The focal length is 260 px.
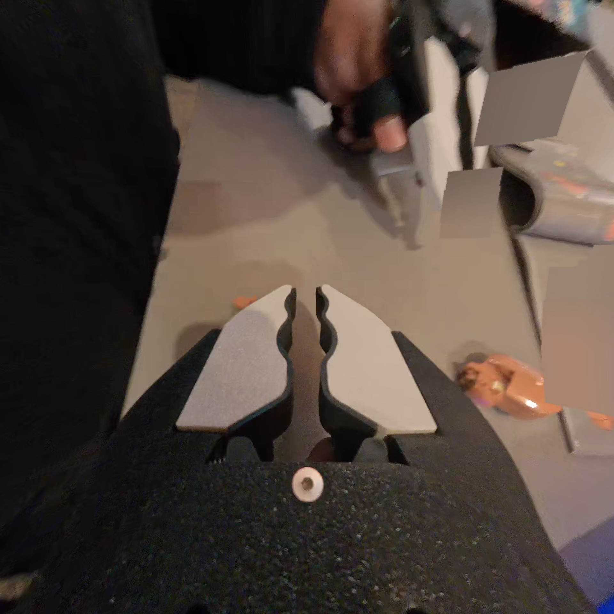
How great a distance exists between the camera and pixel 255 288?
0.190 meters

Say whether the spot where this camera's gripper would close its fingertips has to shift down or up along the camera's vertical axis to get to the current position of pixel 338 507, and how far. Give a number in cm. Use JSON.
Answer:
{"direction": "down", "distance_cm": 4.6}

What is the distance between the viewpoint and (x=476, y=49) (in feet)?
0.553

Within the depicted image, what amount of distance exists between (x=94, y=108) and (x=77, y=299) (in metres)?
0.086

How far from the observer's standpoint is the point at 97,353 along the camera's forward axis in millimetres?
130

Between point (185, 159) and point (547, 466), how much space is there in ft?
1.189

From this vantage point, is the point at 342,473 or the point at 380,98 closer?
the point at 342,473

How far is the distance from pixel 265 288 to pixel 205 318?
0.153 feet

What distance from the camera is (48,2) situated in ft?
0.302

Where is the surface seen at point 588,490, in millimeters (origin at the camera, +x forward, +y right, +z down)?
(178, 194, 127)

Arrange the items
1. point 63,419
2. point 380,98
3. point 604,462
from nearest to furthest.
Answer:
point 63,419, point 380,98, point 604,462

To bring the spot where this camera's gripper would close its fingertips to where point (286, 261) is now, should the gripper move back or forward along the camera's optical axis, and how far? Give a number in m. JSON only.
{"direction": "forward", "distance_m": 0.058}

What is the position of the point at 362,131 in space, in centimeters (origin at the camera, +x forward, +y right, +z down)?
(20.0, 4.3, -13.6)

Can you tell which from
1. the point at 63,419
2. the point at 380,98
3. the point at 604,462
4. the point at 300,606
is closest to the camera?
the point at 300,606

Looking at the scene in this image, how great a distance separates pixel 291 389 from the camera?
0.242 ft

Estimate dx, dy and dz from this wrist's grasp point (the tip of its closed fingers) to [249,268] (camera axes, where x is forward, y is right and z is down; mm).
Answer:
(51, -43, -20)

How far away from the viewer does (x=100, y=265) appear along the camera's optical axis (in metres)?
0.126

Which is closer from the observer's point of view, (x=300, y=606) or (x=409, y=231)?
(x=300, y=606)

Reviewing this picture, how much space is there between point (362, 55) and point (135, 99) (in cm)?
14.4

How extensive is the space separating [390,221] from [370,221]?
20 millimetres

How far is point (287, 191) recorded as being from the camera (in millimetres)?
227

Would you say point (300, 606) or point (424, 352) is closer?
point (300, 606)

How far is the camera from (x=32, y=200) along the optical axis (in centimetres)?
9.6

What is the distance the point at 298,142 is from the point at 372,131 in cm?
9.7

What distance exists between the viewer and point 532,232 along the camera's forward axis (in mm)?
237

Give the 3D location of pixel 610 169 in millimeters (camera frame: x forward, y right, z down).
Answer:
(322, 378, -172)

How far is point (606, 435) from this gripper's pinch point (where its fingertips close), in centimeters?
25.3
